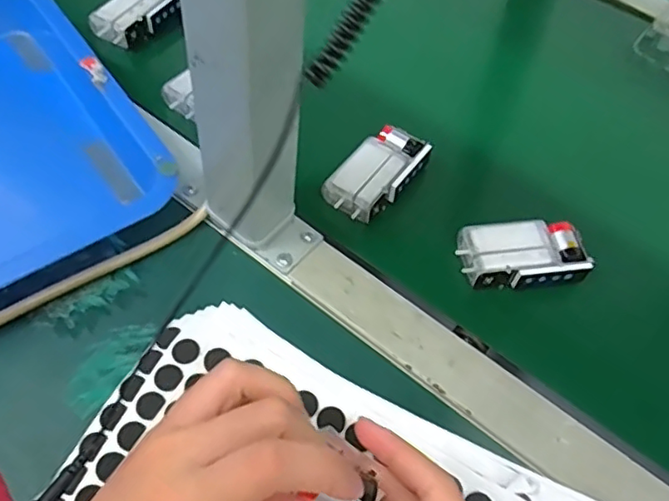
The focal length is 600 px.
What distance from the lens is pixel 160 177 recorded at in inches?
14.90

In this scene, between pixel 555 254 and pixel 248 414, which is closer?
pixel 248 414

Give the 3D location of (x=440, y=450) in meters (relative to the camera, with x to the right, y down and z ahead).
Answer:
(0.055, 0.104, 0.309)

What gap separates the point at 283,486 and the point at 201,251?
22.0cm

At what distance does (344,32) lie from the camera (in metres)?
0.201

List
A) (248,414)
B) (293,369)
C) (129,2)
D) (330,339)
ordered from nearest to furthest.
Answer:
(248,414)
(293,369)
(330,339)
(129,2)

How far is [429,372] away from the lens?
13.92 inches

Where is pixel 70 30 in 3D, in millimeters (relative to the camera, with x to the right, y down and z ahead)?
(-211, -176, 477)

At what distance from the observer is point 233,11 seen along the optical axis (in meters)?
0.244

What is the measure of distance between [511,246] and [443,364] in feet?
0.298

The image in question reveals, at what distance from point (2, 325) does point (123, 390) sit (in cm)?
9.2

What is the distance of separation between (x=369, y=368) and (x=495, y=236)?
12.1 centimetres

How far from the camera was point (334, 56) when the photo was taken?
0.667 feet

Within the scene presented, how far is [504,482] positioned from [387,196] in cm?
19.9

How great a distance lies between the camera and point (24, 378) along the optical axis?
0.339 metres

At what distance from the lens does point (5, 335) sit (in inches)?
13.66

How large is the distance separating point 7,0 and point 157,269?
0.257 metres

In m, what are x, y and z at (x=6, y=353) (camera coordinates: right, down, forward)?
(-0.189, 0.059, 0.343)

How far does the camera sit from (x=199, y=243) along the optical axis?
0.389 m

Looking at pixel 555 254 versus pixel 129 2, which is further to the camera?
pixel 129 2

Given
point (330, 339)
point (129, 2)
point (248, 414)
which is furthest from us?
point (129, 2)

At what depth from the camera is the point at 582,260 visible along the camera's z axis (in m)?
0.381

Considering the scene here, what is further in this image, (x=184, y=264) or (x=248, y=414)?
(x=184, y=264)
